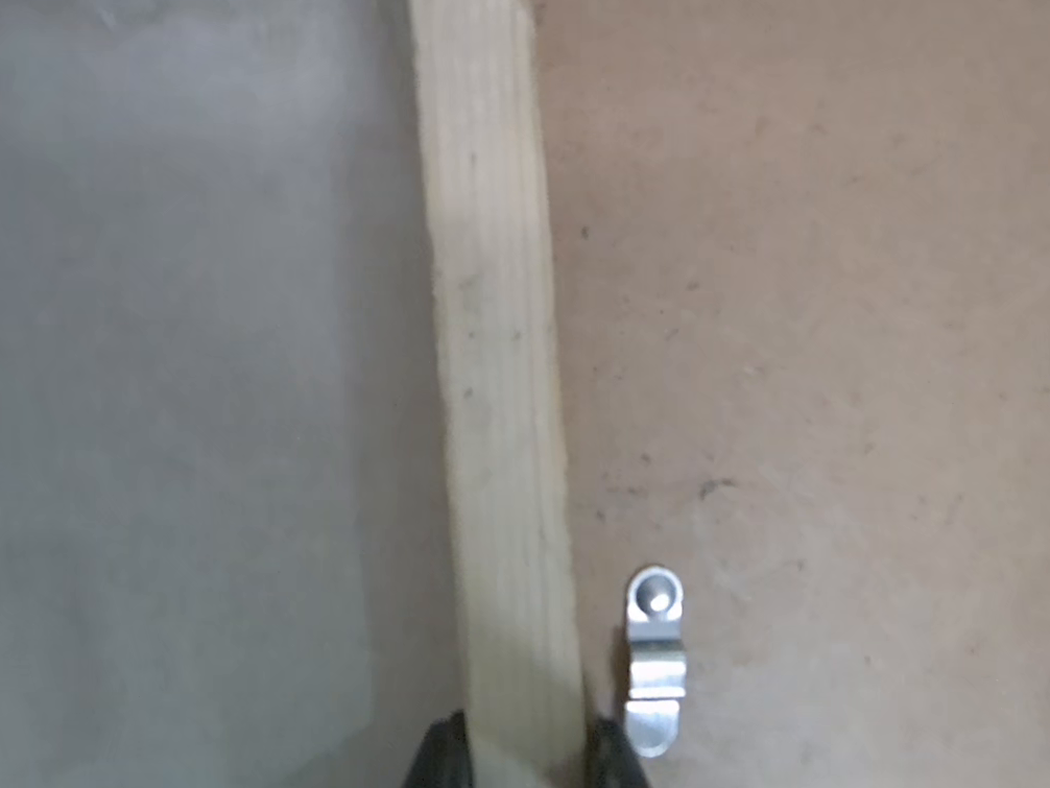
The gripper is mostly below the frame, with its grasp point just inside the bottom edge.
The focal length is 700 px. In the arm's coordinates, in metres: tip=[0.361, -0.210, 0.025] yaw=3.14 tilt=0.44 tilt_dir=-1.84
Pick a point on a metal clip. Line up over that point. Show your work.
Metal clip: at (658, 663)
Going straight down, the gripper lands at: (523, 768)
Offset right in the picture ≈ 0.021 m
Offset up in the picture ≈ 0.009 m
Picture right, in the arm's axes = (cos(yaw), sin(yaw)) = (cos(3.14), sin(3.14)) = (-1.000, 0.002)
Picture up, in the arm's axes = (-sin(yaw), cos(yaw)) = (-0.002, -1.000)
Move = offset right × picture right + offset up × picture up = 0.021 × (-1.000, 0.002) + 0.009 × (-0.002, -1.000) = (-0.021, -0.009) m
Goal = tip + move = (0.361, -0.210) + (-0.021, -0.009) = (0.340, -0.219) m
Distance to move = √((-0.021)² + (-0.009)²) = 0.023 m
Already lined up (within 0.02 m)? 0.023 ≥ 0.02, so no
